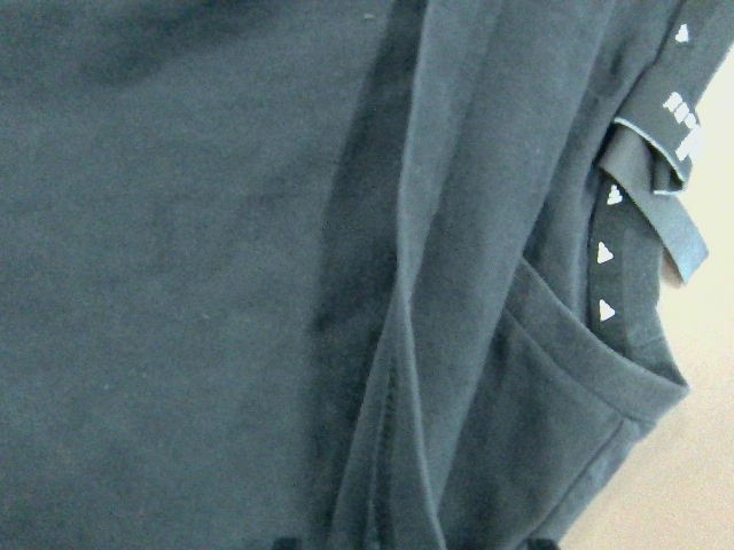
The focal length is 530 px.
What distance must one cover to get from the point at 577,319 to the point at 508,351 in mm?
25

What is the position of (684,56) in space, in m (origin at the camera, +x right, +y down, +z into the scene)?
(0.105, -0.072, 0.176)

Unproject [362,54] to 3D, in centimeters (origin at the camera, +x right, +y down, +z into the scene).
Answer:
(-0.2, -6.6, 15.9)

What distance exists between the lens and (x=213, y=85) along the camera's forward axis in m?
0.152

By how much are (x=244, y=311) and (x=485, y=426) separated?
0.276 feet

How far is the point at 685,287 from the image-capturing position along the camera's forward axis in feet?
0.612

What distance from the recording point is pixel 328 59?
0.157 meters

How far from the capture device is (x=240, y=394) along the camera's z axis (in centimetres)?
15.2

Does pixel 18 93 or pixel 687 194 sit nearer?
pixel 18 93

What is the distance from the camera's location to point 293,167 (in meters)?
0.156

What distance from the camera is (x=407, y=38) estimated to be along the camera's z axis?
0.160 m

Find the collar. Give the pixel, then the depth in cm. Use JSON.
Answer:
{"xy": [602, 259], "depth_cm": 17.6}

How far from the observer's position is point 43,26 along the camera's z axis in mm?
142

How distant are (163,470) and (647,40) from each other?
0.201m

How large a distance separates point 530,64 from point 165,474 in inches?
6.42

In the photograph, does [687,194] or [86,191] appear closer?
[86,191]

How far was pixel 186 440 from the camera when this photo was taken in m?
0.149

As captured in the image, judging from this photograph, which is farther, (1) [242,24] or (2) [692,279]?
(2) [692,279]
